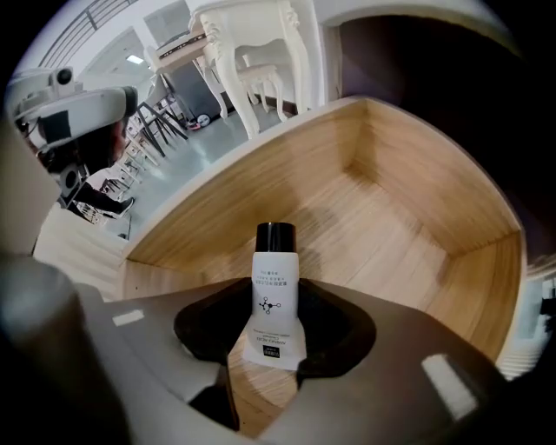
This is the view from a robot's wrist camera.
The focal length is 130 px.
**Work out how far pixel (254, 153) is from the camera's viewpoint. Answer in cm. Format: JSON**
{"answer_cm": 8.4}

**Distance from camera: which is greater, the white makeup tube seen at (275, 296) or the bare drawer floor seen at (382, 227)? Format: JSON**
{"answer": "bare drawer floor"}

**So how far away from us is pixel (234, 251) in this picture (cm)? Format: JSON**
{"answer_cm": 16.6}

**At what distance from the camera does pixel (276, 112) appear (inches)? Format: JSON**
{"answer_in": 37.4}

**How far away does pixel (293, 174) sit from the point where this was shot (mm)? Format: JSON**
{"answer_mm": 121}

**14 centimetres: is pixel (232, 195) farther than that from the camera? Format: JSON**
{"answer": false}

